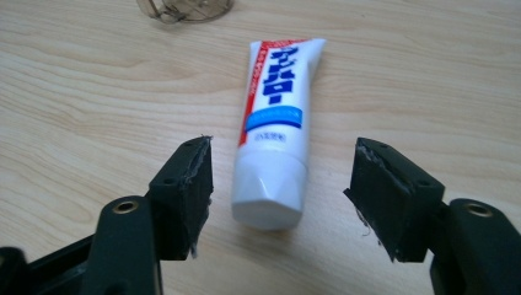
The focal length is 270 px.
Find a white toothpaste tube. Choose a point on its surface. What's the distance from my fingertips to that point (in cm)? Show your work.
Where the fingertips would meet: pixel (281, 162), depth ≈ 11.2 cm
White toothpaste tube: pixel (277, 116), depth ≈ 14.1 cm
Forward = object depth - fingertip depth = 14.1 - 11.2 = 2.9 cm
Right of the fingertips ≈ 0.0 cm
Down from the fingertips ≈ -2.3 cm
Total distance = √(forward² + right² + down²) = √(2.9² + 0.0² + (-2.3)²) = 3.7 cm
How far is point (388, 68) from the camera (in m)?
0.214
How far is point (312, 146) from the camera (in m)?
0.176
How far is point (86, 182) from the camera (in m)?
0.167
